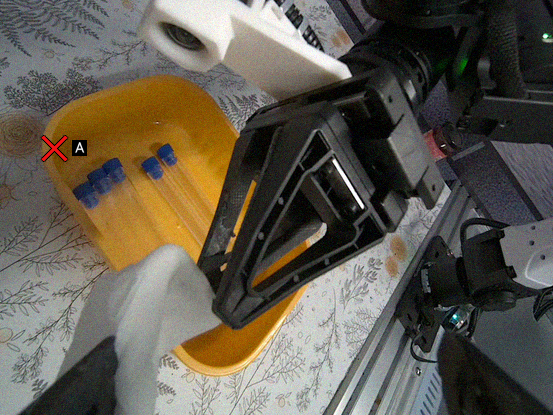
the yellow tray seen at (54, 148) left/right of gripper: left
